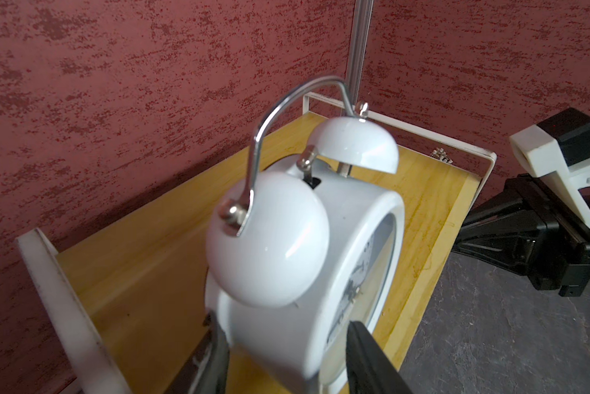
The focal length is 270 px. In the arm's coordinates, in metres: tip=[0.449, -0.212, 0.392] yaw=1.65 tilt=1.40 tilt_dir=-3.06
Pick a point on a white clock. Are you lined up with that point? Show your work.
White clock: pixel (306, 231)
Where the gripper would land if lowered vertically: (286, 335)
Gap right in the image ≈ 0.005 m
Gap up in the image ≈ 0.001 m
Image right, in the arm's axes = (cos(yaw), sin(yaw)) = (cos(1.65), sin(1.65)) = (-0.079, 0.997)
Image up, in the arm's axes = (-sin(yaw), cos(yaw)) = (-0.997, -0.079)
Move = gap right · image right + gap up · image up = 0.005 · (-0.079, 0.997) + 0.001 · (-0.997, -0.079) = (-0.001, 0.005) m
Goal = tip + move = (0.449, -0.212) + (-0.001, 0.005) = (0.448, -0.207) m
Length of the move = √((-0.001)² + 0.005²) = 0.005 m
Lined up (within 0.02 m)? 0.005 < 0.02, so yes
